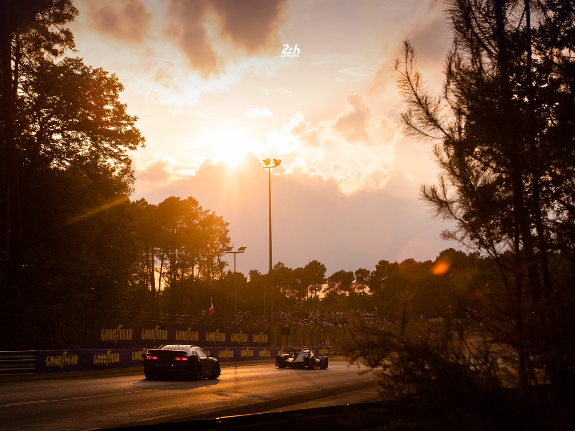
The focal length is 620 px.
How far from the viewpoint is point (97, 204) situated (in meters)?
37.2

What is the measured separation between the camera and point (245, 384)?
20.3m

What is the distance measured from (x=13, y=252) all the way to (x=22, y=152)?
23.9ft

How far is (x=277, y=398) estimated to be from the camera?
1508 cm

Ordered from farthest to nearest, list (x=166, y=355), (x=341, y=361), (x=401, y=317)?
(x=341, y=361)
(x=166, y=355)
(x=401, y=317)

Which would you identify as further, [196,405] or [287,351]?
[287,351]

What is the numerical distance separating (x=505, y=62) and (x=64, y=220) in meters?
31.1

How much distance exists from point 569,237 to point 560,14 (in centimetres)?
439

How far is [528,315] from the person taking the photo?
691cm

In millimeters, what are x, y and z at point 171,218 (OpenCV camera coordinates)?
(-14967, 383, 79872)

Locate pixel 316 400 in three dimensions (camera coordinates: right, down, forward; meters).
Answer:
(0.70, 4.43, 14.81)

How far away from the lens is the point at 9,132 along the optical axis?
30.1m

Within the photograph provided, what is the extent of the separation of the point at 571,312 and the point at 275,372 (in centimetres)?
2389

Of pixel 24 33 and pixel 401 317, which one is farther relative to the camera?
pixel 24 33

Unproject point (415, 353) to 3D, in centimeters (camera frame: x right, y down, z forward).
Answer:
(132, 142, 634)

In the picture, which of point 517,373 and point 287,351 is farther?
point 287,351

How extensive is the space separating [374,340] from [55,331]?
2744 cm

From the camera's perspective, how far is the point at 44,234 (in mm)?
34679

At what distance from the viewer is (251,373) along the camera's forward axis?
27.4 metres

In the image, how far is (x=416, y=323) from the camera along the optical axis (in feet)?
22.7

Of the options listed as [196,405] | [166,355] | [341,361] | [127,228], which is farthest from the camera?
[341,361]

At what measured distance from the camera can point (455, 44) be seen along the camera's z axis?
8319 mm

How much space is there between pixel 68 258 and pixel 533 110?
95.3 ft
